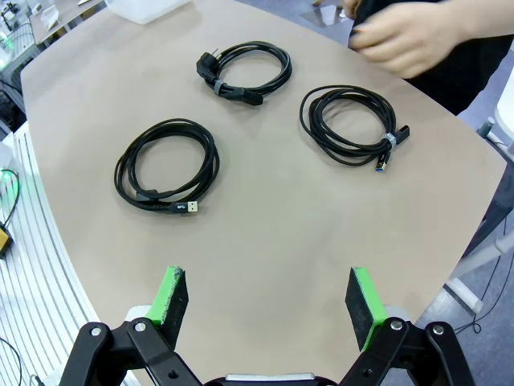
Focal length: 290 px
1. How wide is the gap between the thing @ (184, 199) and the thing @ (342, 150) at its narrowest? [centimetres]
approx. 12 centimetres
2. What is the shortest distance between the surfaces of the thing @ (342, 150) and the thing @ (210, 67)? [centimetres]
approx. 5 centimetres
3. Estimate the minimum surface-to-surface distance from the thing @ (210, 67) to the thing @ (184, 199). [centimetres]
approx. 6 centimetres
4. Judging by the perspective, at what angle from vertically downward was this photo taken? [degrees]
approx. 28 degrees
